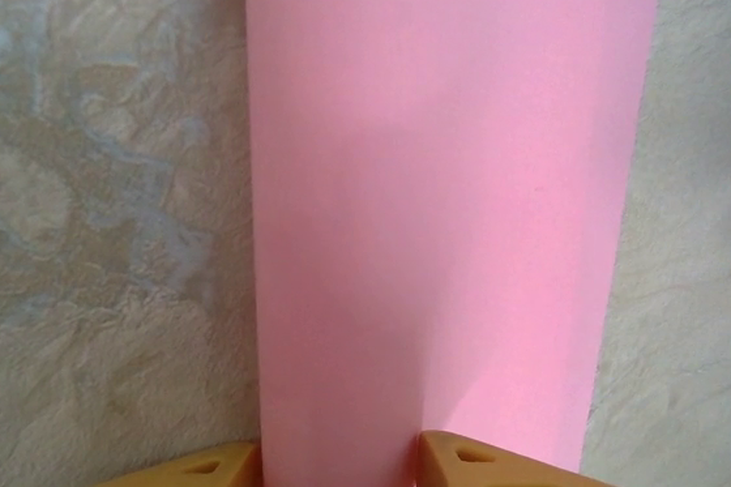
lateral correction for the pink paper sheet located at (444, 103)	Right 1.8 cm.
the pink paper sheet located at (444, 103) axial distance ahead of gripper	1.7 cm.
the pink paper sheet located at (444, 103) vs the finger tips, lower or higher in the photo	Higher.
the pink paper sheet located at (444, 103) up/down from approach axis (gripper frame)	Up 6.0 cm.
